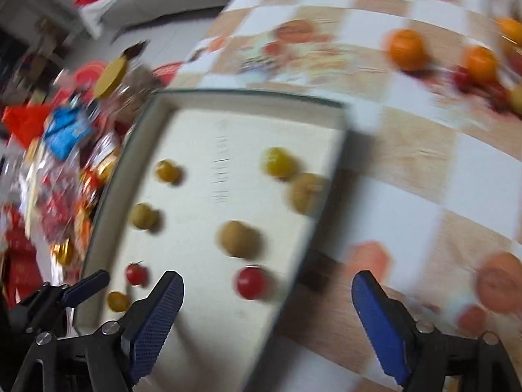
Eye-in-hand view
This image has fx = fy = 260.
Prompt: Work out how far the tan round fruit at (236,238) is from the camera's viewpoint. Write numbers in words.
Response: seventeen centimetres

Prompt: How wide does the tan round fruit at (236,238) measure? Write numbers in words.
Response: three centimetres

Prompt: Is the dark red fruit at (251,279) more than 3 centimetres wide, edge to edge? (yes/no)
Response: no

